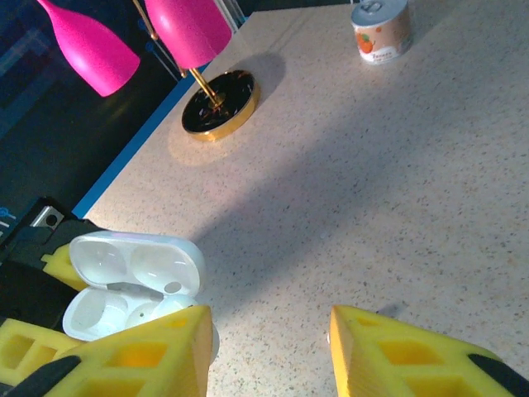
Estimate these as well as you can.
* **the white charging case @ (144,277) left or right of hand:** Left.
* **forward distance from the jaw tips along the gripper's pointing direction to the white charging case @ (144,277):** 24 millimetres.
